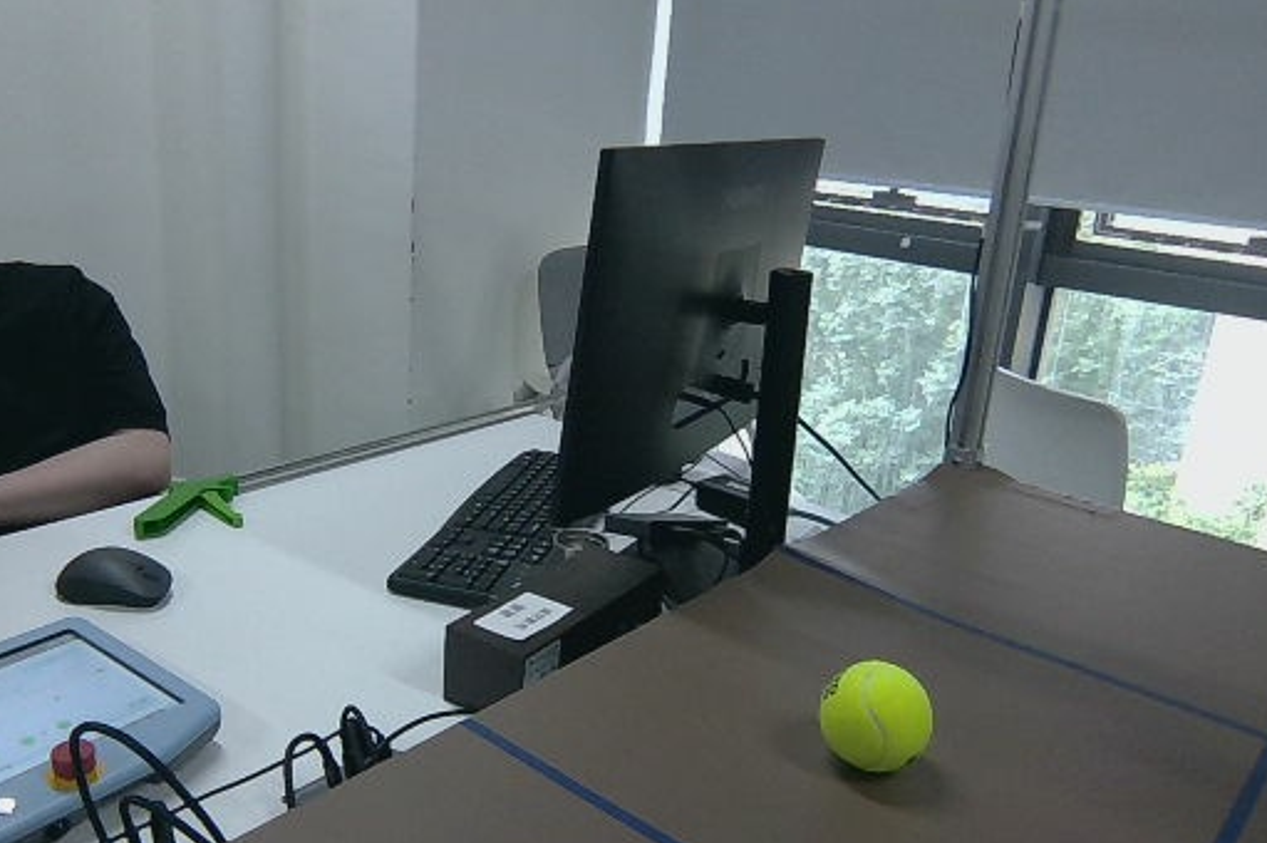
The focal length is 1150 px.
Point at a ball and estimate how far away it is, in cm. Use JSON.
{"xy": [876, 717], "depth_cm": 69.6}
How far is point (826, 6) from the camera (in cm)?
250.5
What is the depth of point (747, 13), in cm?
261.1
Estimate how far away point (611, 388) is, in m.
0.979
